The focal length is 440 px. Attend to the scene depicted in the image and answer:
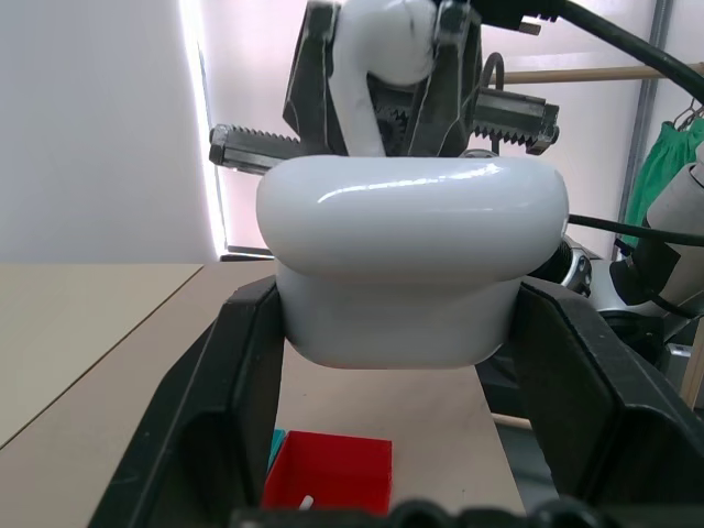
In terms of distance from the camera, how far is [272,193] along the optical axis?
71mm

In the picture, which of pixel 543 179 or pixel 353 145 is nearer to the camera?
pixel 543 179

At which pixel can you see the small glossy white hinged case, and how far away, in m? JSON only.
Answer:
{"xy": [413, 265], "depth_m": 0.071}

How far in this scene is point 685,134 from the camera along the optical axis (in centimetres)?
90.7

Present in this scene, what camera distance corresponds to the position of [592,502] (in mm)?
67

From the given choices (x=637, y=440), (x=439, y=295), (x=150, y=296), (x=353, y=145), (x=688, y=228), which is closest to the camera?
(x=637, y=440)

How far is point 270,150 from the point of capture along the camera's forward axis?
130 mm

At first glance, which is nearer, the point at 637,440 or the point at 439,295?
the point at 637,440

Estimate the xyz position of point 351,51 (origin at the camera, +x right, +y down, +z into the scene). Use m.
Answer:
(0.000, -0.050, 0.099)

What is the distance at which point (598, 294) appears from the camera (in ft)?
1.073

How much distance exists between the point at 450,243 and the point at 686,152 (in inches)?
44.18

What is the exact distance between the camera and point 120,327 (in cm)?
51.7

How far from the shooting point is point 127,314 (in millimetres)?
550

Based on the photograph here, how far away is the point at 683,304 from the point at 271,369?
12.80 inches

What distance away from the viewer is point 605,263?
13.25 inches

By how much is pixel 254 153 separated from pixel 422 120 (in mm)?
52

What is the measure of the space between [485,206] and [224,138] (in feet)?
0.287

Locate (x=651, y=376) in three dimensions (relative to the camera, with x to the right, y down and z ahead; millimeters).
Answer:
(45, 16, 63)
